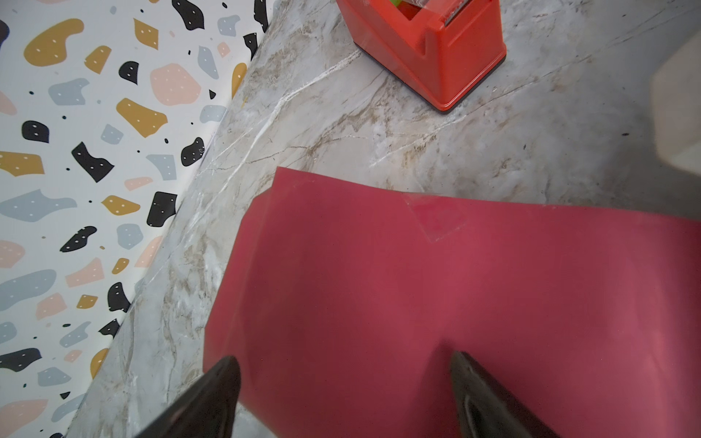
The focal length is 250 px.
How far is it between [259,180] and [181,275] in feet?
0.539

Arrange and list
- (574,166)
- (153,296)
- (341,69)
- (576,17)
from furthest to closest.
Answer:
(153,296) > (341,69) > (576,17) > (574,166)

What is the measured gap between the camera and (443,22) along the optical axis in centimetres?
15.2

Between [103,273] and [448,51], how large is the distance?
51.3cm

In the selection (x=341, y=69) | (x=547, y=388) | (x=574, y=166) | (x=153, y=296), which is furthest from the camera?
(x=153, y=296)

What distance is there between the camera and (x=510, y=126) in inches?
7.10

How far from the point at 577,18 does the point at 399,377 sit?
25.9 centimetres

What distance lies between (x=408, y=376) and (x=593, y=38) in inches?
9.54

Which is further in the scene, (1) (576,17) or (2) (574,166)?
(1) (576,17)

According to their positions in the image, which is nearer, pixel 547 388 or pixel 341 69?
pixel 547 388

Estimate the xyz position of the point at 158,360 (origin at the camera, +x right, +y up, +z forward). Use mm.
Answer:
(-239, -152, 312)

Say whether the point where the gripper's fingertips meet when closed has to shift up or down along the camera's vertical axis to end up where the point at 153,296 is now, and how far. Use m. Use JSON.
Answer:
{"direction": "down", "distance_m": 0.036}

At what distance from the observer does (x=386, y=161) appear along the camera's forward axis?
0.224m

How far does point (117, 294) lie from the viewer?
1.290ft

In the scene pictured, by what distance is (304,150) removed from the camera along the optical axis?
0.911 feet

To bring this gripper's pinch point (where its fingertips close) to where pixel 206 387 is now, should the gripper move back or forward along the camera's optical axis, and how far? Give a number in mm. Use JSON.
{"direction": "back", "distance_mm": 18}

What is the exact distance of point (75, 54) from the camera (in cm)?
28.3

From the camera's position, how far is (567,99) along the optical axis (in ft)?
0.550

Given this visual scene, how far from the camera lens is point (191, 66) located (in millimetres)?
366

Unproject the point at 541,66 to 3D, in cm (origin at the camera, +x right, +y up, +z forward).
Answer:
(14.5, 11.4, 18.1)

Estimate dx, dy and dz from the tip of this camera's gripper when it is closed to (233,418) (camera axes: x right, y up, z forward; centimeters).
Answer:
(-4.0, -1.2, -0.6)

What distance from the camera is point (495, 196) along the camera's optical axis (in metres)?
0.174

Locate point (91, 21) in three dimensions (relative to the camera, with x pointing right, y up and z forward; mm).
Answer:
(-294, 229, 284)

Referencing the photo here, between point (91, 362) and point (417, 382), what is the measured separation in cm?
55.4

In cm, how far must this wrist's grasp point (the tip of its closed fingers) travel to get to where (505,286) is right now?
7.1

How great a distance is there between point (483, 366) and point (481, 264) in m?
0.036

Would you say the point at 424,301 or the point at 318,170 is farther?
the point at 318,170
